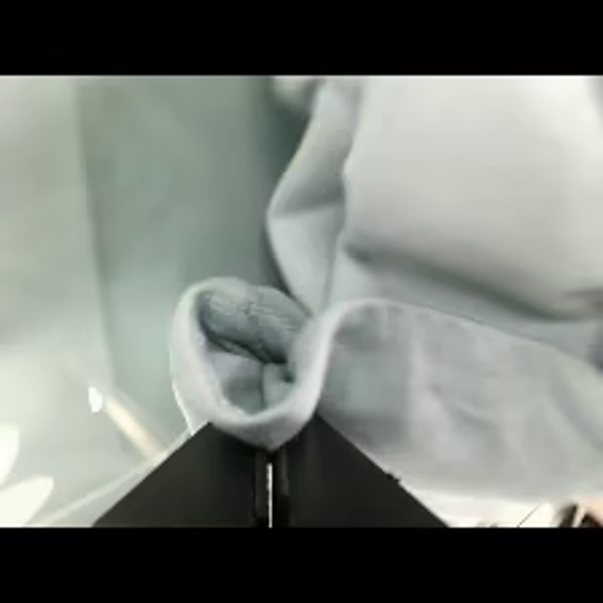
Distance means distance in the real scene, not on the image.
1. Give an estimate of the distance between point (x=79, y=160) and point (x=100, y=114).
Approximately 0.012 m
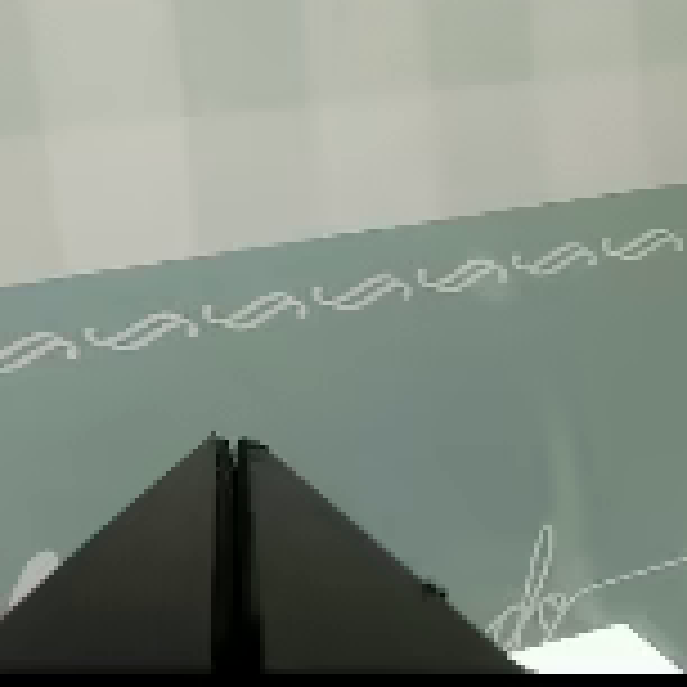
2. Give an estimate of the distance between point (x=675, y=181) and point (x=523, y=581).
Approximately 0.145 m
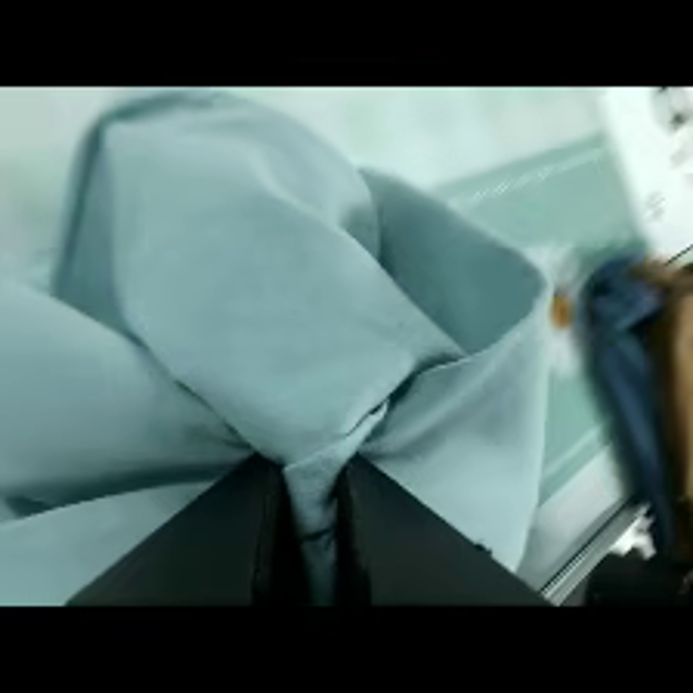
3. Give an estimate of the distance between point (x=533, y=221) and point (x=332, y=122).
Approximately 0.202 m
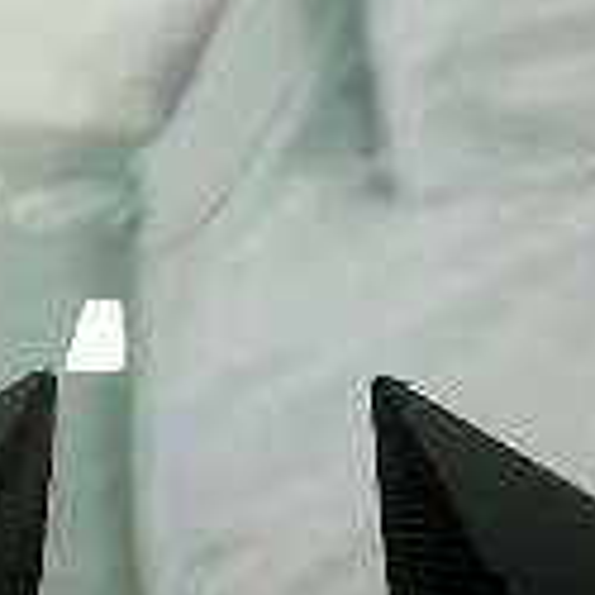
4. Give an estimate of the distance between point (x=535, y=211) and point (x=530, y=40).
Approximately 0.055 m
